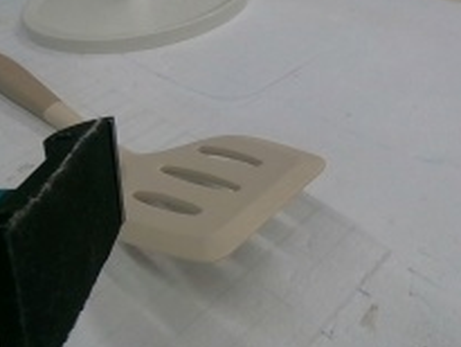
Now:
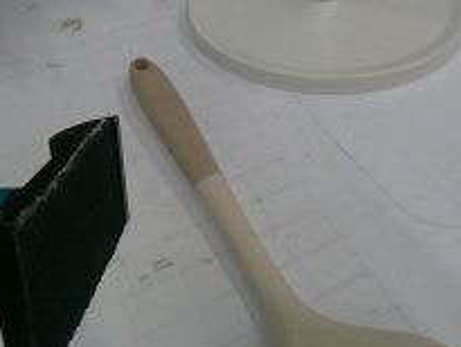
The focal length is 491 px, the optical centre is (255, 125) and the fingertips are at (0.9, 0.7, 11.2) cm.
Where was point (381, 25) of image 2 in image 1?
[183, 0]
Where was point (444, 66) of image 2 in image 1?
[235, 17]
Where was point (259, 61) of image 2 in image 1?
[90, 36]
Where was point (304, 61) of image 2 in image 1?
[125, 30]
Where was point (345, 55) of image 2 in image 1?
[156, 20]
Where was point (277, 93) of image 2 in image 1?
[107, 56]
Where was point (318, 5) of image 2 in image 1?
out of view
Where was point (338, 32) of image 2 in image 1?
[150, 9]
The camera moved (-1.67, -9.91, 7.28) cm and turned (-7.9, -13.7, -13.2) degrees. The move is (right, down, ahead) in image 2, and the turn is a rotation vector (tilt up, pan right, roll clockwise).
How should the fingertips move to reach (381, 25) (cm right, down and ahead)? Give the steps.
Same point in image 1: (183, 0)
Lens distortion: small
Corrected for the turn = (183, 0) rotated by (7.9, 13.7, 13.2) degrees = (340, -75)
Shift in y = -75 − 25 = -100 px
Pixels from centre = -75 − 125 = -200 px
Depth = (focal length × move down − pixels from centre × move ahead) ÷ shift = (491 × (-9.91) − (-200) × 7.28) ÷ (-100) = (-4865.81 − (-1456)) ÷ (-100) = -3409.81 ÷ (-100) = 34.1 cm
Right of the camera = (x − centre x) × depth ÷ focal length = (381 − 255) × 34.1 ÷ 491 = 8.8 cm
Down from the camera = (y − centre y) × depth ÷ focal length = (25 − 125) × 34.1 ÷ 491 = -6.9 cm
From the fingertips = (right, down, depth) − fingertips = (8.8, -6.9, 34.1) − (0.9, 0.7, 11.2) = (7.9, -7.6, 22.9) cm
Would the fingertips close on that exact spot? no
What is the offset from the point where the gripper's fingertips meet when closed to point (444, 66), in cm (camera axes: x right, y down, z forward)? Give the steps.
Same point in image 1: (235, 17)
Lens distortion: small
Corrected for the turn = (235, 17) rotated by (7.9, 13.7, 13.2) degrees = (390, -48)
Shift in y = -48 − 66 = -114 px
Pixels from centre = -48 − 125 = -173 px
Depth = (focal length × move down − pixels from centre × move ahead) ÷ shift = (491 × (-9.91) − (-173) × 7.28) ÷ (-114) = (-4865.81 − (-1259.44)) ÷ (-114) = -3606.37 ÷ (-114) = 31.6 cm
Right of the camera = (x − centre x) × depth ÷ focal length = (444 − 255) × 31.6 ÷ 491 = 12.2 cm
Down from the camera = (y − centre y) × depth ÷ focal length = (66 − 125) × 31.6 ÷ 491 = -3.8 cm
From the fingertips = (right, down, depth) − fingertips = (12.2, -3.8, 31.6) − (0.9, 0.7, 11.2) = (11.3, -4.5, 20.4) cm
Would the fingertips close on that exact spot? no
